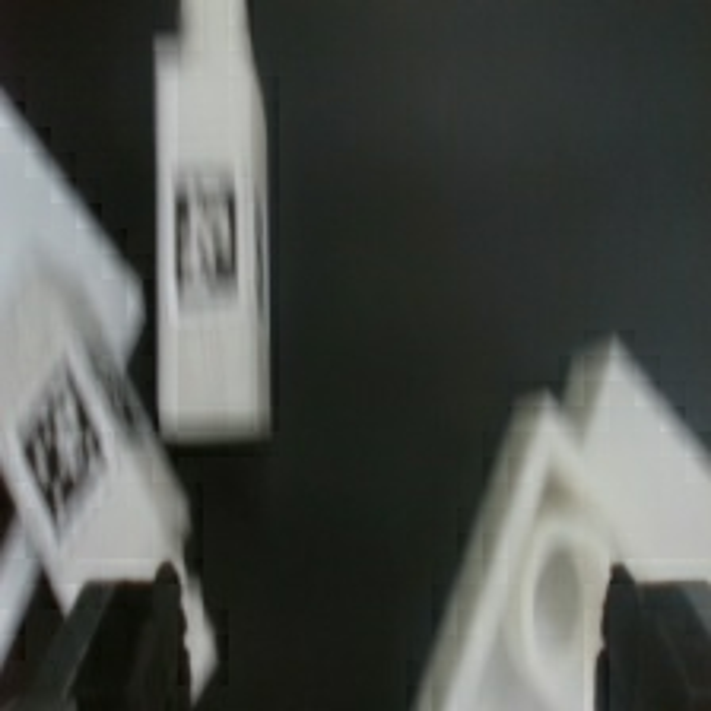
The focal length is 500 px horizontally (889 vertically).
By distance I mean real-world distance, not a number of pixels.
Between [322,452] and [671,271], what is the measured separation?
0.136 meters

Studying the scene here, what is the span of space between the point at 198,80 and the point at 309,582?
0.102 m

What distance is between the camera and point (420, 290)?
18.6cm

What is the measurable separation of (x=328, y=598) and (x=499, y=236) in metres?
0.098

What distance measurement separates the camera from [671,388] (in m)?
0.186

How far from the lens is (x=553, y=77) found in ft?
0.625

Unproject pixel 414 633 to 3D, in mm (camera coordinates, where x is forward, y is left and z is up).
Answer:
(180, -19, -57)

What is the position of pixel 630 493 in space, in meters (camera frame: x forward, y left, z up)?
(0.174, -0.093, -0.028)

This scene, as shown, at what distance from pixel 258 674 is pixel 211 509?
37mm

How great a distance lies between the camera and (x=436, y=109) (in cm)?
18.8

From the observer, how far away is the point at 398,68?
0.618 feet

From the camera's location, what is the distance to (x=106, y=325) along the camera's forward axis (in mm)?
181

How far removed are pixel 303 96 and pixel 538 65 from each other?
0.292 feet

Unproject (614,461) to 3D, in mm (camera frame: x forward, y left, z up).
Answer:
(175, -88, -22)

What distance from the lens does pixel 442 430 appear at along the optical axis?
0.184 meters

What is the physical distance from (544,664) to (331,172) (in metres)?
0.125

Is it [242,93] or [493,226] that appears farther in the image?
[493,226]

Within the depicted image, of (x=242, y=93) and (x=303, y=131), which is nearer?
(x=242, y=93)

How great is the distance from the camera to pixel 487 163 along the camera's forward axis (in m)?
0.188

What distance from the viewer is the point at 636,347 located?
187mm

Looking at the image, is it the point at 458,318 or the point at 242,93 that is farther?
the point at 458,318
